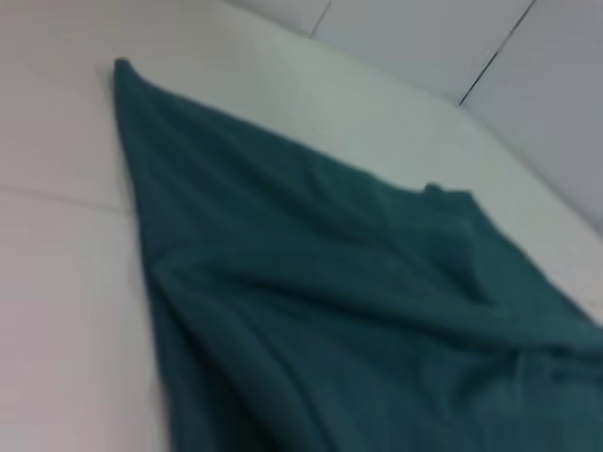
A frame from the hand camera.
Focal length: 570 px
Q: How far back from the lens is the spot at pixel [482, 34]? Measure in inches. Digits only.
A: 42.6
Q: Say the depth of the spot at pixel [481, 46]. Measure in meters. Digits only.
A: 1.101
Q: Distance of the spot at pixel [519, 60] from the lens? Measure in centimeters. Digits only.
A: 108.5
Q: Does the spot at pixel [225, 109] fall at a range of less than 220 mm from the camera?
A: nope
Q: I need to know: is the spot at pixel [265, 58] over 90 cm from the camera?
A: nope
